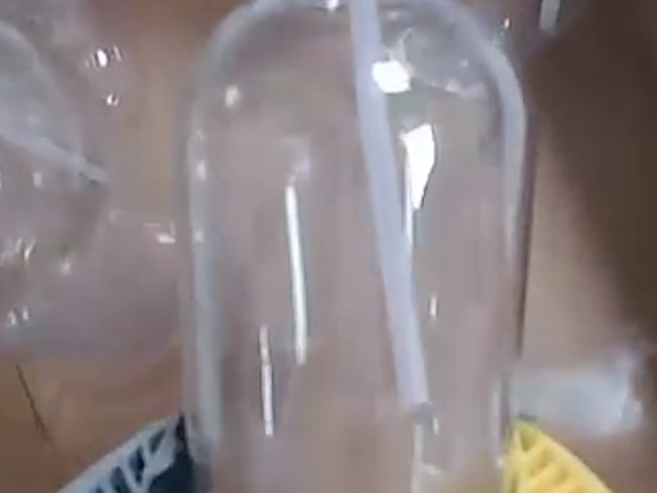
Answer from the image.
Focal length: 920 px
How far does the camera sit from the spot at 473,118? 0.104 meters
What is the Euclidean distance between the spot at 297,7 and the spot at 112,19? 0.086 meters
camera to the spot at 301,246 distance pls 0.101 meters
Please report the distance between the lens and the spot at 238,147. 0.102 meters
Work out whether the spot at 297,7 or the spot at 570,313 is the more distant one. the spot at 570,313
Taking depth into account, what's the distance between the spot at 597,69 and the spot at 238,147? 0.104 meters
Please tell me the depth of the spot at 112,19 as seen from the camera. 0.177 meters
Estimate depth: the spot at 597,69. 0.183 meters
